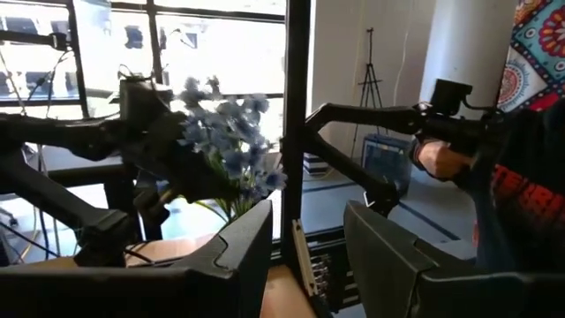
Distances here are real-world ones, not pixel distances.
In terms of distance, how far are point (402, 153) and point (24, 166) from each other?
298.8 centimetres

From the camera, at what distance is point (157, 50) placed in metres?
2.90

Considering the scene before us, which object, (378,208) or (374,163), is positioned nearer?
(378,208)

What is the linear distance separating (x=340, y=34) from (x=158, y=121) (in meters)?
3.22

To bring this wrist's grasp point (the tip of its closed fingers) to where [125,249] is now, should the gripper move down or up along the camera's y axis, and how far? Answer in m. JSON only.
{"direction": "down", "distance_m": 0.147}

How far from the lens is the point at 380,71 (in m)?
3.33

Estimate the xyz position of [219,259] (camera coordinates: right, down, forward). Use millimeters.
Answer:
(-14, 21, 62)

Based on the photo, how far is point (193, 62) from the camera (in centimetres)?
307.8

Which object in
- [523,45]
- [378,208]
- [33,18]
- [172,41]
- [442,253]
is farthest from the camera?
[172,41]

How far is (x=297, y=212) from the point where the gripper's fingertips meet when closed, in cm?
50.7

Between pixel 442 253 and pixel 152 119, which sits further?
pixel 152 119

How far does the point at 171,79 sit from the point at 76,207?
2.86 metres

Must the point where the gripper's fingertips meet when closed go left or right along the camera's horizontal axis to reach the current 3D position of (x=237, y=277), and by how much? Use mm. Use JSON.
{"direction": "left", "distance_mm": 19}

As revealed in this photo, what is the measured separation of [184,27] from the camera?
2940 millimetres

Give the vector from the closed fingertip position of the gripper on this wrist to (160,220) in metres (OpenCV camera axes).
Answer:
(-0.168, 0.054, 0.250)

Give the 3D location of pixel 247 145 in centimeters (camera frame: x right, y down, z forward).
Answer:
(-4.2, -2.0, 32.0)

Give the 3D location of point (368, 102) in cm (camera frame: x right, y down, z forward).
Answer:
(100.0, -73.1, 343.9)

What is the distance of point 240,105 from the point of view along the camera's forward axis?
0.31 metres

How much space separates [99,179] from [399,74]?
3319 mm

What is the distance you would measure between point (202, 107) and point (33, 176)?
40.2 cm

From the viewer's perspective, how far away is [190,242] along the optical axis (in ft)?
2.23

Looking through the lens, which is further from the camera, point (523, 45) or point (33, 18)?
point (33, 18)

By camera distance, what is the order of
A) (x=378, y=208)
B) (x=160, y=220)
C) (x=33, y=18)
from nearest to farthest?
(x=160, y=220)
(x=378, y=208)
(x=33, y=18)

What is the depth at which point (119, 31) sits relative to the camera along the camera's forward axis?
8.922 feet

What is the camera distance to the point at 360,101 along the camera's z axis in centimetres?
342.4

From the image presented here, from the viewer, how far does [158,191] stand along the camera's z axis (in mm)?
365

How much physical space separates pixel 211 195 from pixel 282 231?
287 millimetres
